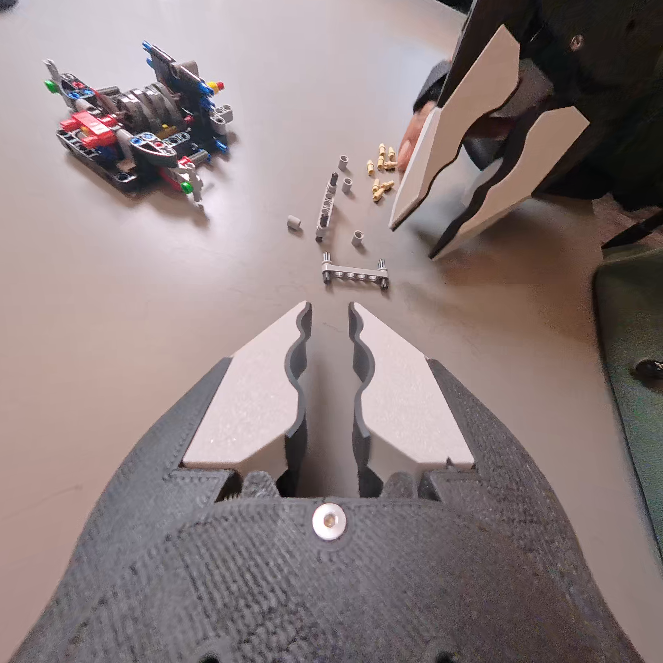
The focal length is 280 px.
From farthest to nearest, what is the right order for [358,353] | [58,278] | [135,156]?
[135,156]
[58,278]
[358,353]

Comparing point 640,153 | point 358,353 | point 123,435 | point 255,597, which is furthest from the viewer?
point 640,153

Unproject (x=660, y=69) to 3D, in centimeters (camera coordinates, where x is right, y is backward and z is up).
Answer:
(23.2, -19.6, 18.5)

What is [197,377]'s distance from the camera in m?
0.145

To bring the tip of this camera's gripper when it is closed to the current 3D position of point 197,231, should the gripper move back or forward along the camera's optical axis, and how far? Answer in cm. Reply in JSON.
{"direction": "forward", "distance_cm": 2.7}

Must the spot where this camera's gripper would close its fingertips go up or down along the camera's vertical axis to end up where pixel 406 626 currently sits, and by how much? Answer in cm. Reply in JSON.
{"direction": "down", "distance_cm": 5.6}

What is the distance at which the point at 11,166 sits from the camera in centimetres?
16.6

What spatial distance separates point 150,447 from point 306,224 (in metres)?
0.174

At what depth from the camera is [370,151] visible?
9.96 inches

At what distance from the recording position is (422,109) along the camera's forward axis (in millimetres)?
175

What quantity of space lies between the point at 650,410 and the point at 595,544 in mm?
91

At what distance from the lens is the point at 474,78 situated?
142 mm

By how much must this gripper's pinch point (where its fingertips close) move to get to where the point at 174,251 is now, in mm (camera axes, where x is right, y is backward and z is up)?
(-96, -18, 34)

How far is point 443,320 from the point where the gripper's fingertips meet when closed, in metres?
0.091

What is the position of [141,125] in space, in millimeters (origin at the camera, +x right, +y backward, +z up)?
(-119, -175, 130)

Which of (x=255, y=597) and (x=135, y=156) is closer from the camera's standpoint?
(x=255, y=597)

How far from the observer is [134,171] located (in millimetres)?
175

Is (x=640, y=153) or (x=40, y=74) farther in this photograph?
(x=640, y=153)

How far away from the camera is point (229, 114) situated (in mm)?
209

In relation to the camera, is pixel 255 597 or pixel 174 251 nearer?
pixel 255 597

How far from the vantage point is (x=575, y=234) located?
0.277 m

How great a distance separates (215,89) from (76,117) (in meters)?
0.095

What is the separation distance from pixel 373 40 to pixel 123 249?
394 millimetres

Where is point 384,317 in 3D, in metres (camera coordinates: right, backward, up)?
(0.035, -0.187, 0.009)

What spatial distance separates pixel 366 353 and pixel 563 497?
170 millimetres

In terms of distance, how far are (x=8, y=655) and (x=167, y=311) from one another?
138mm

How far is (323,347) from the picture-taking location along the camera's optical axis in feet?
0.553
